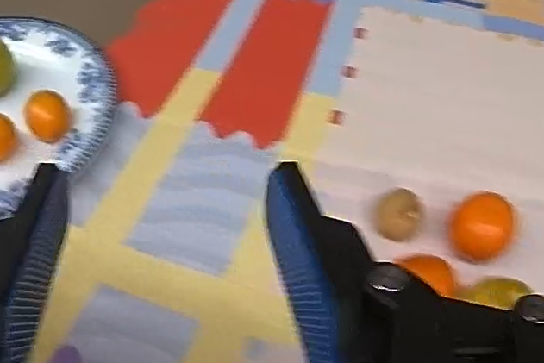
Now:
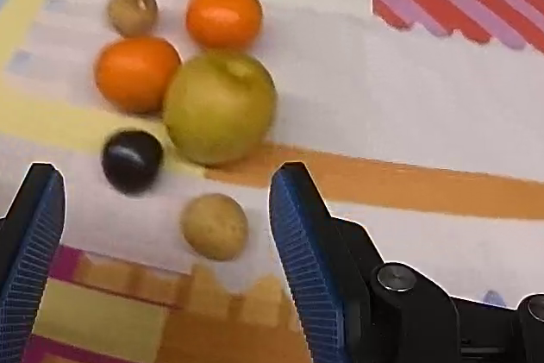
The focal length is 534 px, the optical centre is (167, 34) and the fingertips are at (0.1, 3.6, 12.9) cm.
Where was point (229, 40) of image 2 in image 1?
[491, 254]
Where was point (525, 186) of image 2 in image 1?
out of view
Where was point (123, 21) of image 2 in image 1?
[393, 230]
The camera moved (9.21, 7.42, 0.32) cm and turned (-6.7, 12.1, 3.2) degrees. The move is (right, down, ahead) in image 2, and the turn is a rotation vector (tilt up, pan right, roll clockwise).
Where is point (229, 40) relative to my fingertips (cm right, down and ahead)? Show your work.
Match in image 1: (491, 254)
Lens distortion: too large to triangulate
Estimated depth ≈ 26.3 cm
Right of the camera = (x - centre x) * depth / focal length = (229 - 167) * 26.3 / 534 = 3.1 cm
Down from the camera = (y - centre y) * depth / focal length = (40 - 34) * 26.3 / 534 = 0.3 cm
Offset = (right, down, depth) - fingertips = (3.1, 0.3, 26.3) - (0.1, 3.6, 12.9) = (3.0, -3.3, 13.4) cm
Between the fingers? no
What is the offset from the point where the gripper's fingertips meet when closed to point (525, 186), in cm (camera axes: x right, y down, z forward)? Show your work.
Match in image 1: out of view, so can't triangulate
Estimated depth ≈ 21.8 cm
Right of the camera ≈ 18.2 cm
Down from the camera ≈ 7.7 cm
Offset = (right, down, depth) - fingertips = (18.2, 7.7, 21.8) - (0.1, 3.6, 12.9) = (18.1, 4.1, 8.9) cm
Between the fingers? no
